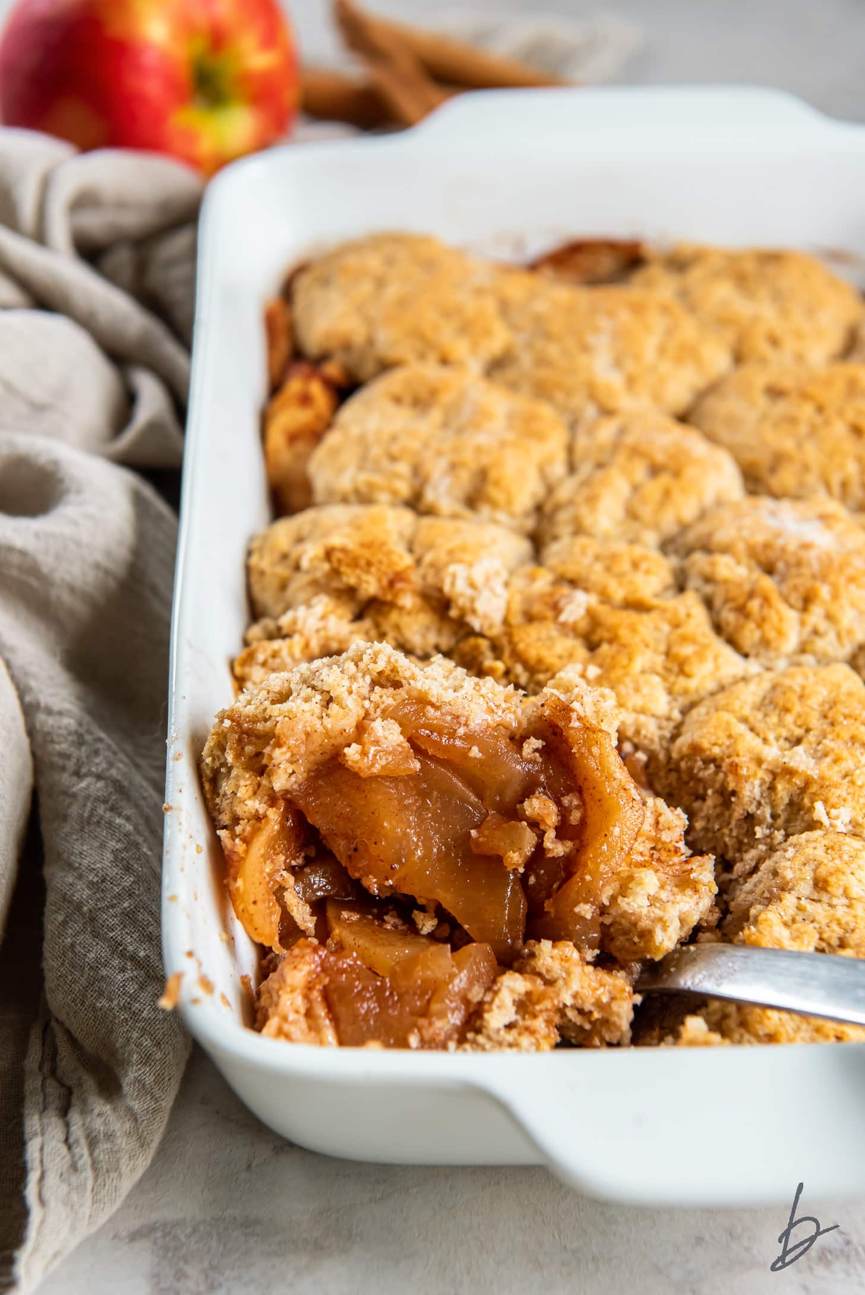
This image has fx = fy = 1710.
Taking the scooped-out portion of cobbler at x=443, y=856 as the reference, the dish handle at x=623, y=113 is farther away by 6.7 inches.
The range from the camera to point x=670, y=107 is 19.8 inches.
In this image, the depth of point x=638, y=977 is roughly 13.2 inches.
